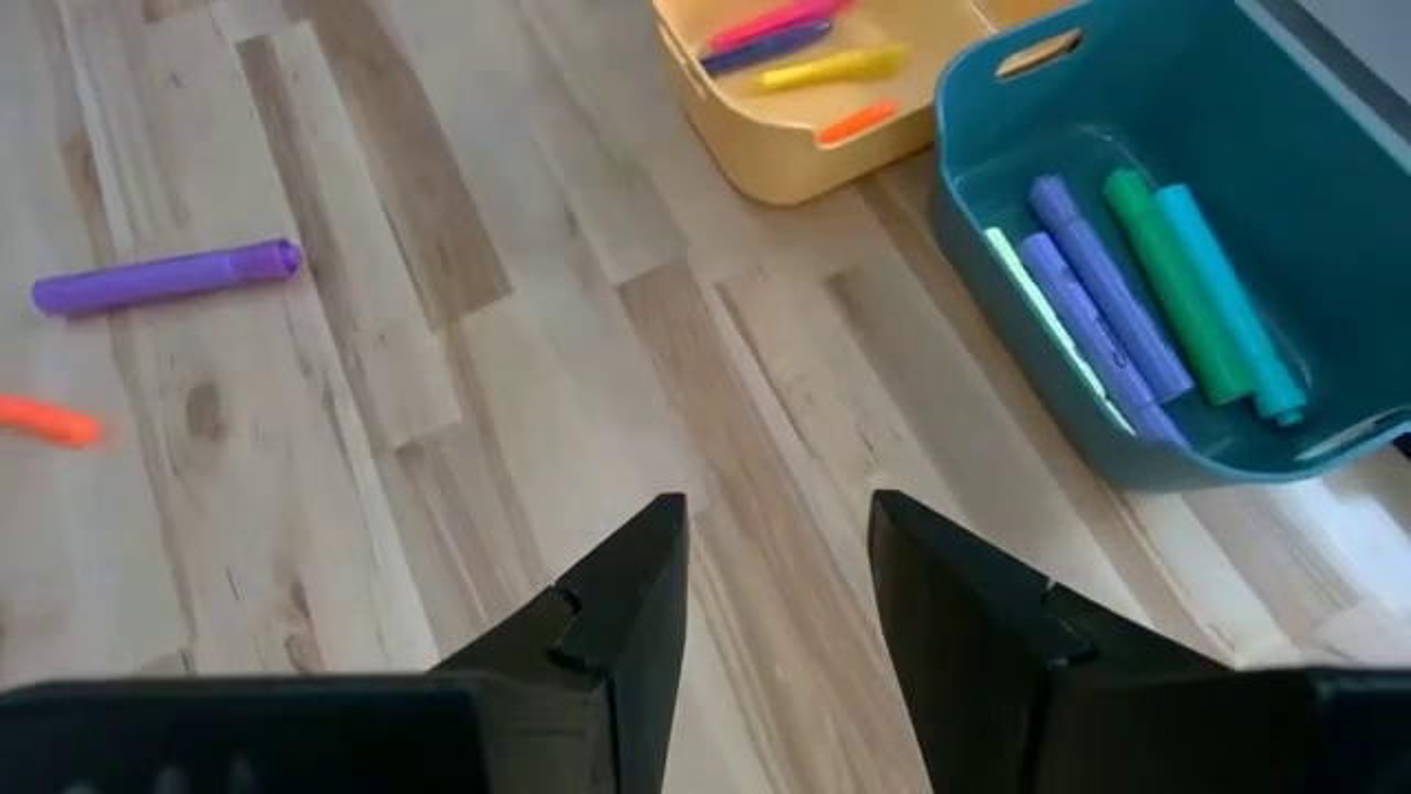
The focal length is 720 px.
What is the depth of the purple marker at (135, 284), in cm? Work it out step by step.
True size ≈ 12.5 cm
Edge pixels: (34, 302), (301, 255)
Size in the image = √((301 − 34)² + (302 − 255)²) = 271 px
Distance from the camera = focal length × true size / size in the image = 720 × 12.5 / 271 = 33.2 cm
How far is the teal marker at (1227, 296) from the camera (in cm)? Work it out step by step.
True size ≈ 11.9 cm
Edge pixels: (1173, 186), (1292, 425)
Size in the image = √((1292 − 1173)² + (425 − 186)²) = 267 px
Distance from the camera = focal length × true size / size in the image = 720 × 11.9 / 267 = 32.1 cm
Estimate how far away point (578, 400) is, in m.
0.330
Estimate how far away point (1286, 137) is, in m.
0.299
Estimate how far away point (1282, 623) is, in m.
0.290
